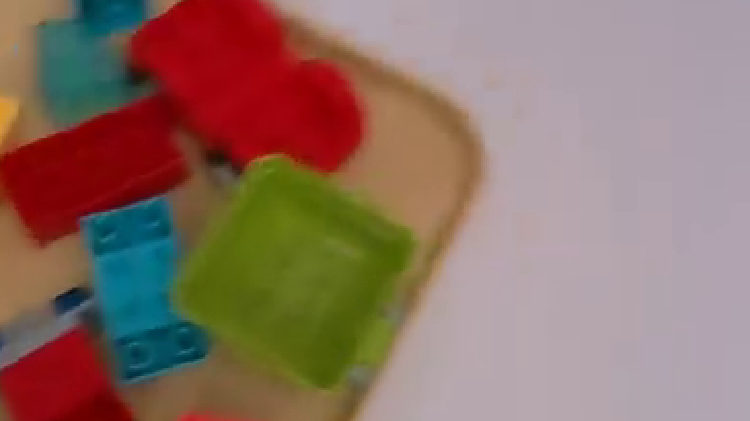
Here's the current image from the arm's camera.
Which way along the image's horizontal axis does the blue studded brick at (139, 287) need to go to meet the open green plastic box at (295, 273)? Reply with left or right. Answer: Right.
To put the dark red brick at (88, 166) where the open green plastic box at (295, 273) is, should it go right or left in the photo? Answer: Right.
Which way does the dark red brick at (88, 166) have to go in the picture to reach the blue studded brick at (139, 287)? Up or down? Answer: Down.
